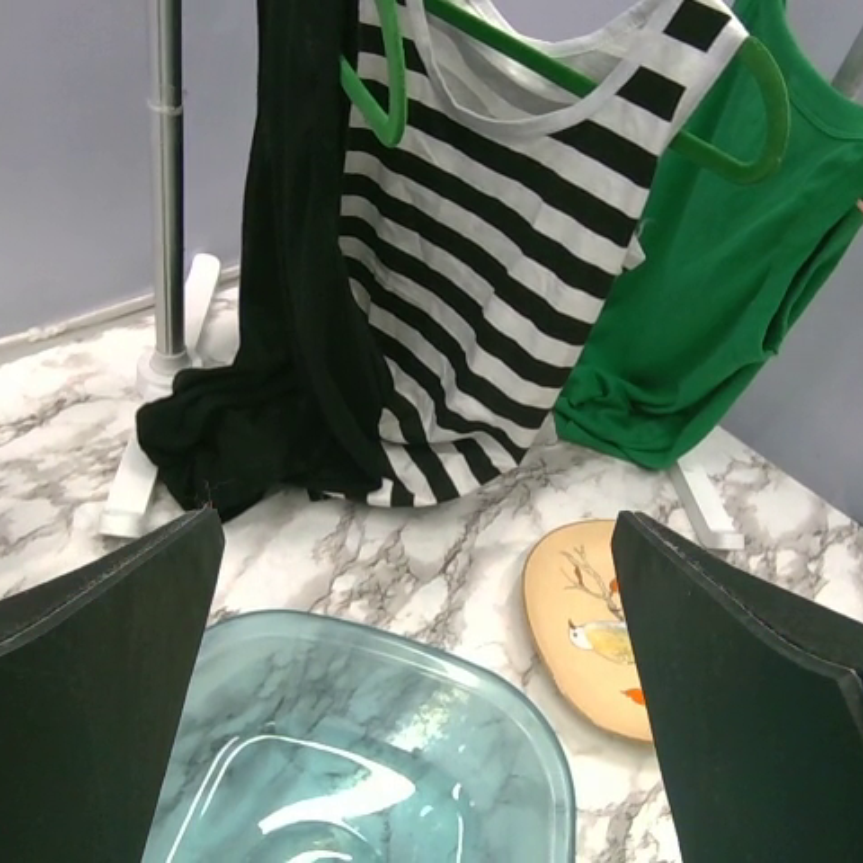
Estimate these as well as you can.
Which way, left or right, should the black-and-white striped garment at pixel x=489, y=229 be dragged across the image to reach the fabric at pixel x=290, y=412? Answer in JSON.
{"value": "left"}
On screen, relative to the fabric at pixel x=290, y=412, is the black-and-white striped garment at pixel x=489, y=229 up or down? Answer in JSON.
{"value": "up"}
